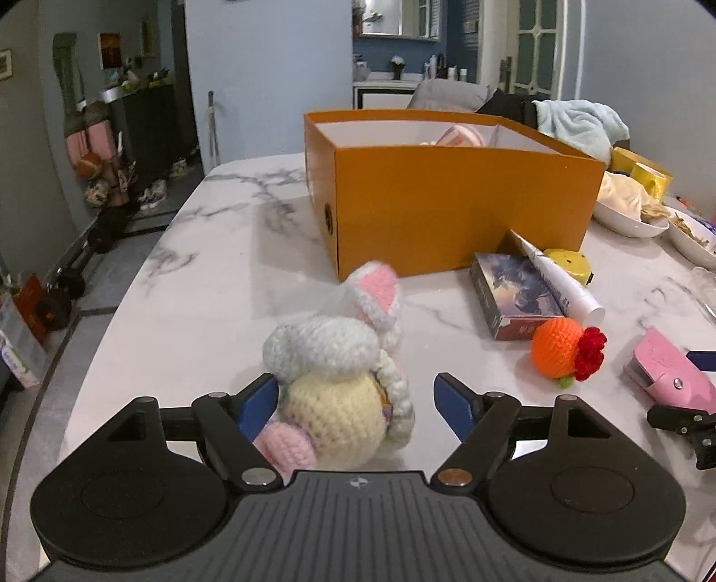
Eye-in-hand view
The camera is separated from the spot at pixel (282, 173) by forty-eight centimetres.
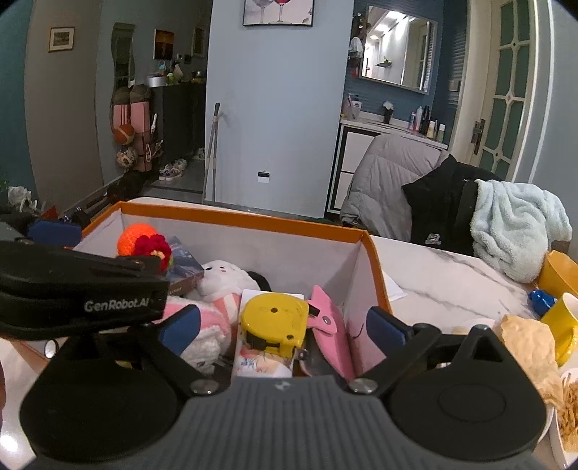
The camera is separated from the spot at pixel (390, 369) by six centimetres.
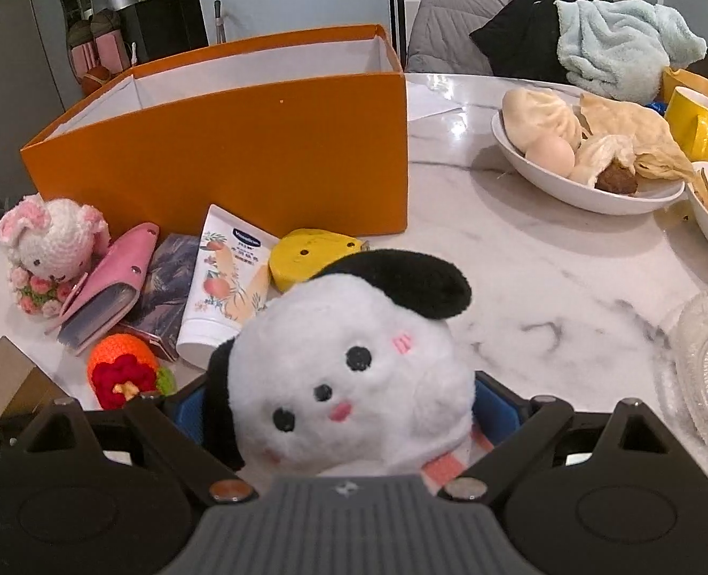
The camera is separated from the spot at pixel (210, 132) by twenty-three centimetres.
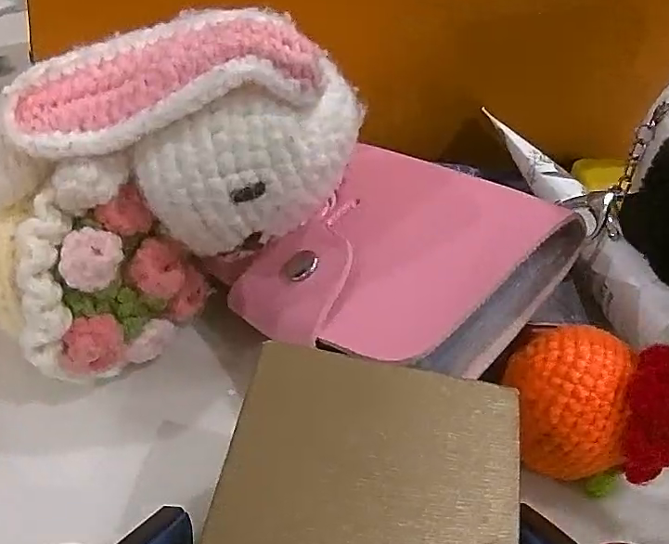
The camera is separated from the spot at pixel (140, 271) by sixteen centimetres.
